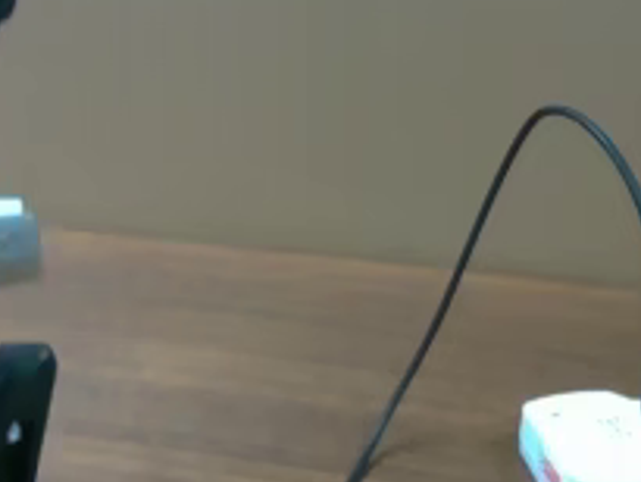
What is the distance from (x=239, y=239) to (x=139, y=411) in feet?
0.71

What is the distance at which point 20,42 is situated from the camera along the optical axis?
0.69 meters

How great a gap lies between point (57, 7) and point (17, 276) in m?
0.36

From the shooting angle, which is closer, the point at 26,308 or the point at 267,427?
the point at 267,427

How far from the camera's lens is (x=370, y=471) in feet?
1.45

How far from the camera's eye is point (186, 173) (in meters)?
0.69

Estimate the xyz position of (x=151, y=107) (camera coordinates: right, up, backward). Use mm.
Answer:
(-106, 85, -680)

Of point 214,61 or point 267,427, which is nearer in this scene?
point 267,427

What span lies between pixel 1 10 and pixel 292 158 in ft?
1.22

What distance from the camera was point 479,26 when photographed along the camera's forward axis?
588mm

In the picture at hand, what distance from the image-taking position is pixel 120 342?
56.7 centimetres

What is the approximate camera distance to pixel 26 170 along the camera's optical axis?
2.400 feet

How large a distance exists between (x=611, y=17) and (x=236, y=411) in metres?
0.30

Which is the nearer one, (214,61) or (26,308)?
(26,308)

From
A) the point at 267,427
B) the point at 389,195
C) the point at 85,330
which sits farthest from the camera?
the point at 389,195

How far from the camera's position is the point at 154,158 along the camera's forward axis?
0.69 metres

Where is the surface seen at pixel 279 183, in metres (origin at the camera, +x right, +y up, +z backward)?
(-0.024, 0.037, -0.669)

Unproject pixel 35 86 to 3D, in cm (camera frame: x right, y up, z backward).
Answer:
(-18.3, 10.0, -70.3)

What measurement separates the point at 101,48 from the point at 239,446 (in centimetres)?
31.8

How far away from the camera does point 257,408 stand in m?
0.50

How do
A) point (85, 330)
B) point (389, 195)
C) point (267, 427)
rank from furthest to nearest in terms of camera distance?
1. point (389, 195)
2. point (85, 330)
3. point (267, 427)

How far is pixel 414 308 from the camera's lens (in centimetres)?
59.1

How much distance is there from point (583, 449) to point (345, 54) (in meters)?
0.33
